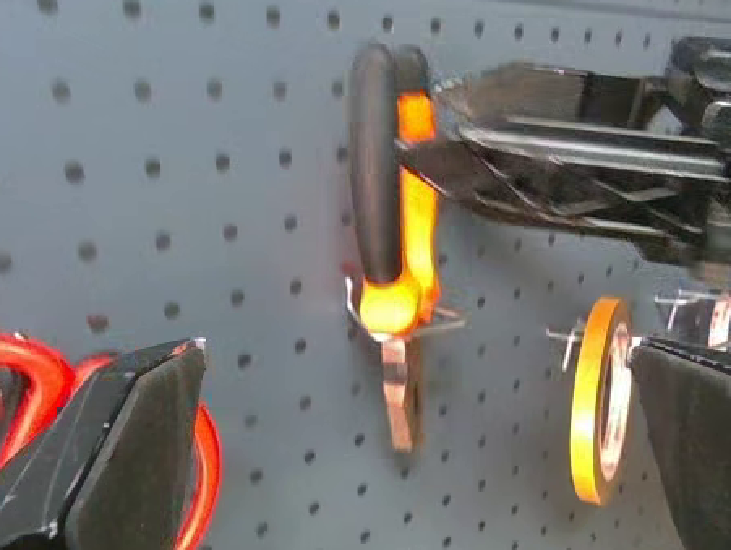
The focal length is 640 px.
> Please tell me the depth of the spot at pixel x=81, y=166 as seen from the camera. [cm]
about 19.8 centimeters
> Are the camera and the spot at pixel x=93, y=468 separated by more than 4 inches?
no
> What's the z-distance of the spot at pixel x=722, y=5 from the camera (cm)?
about 36.7 centimeters
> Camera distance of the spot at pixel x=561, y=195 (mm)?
about 160 millimeters
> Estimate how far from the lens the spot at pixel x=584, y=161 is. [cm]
about 15.2 centimeters
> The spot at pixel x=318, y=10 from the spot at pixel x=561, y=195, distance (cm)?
about 12.6 centimeters
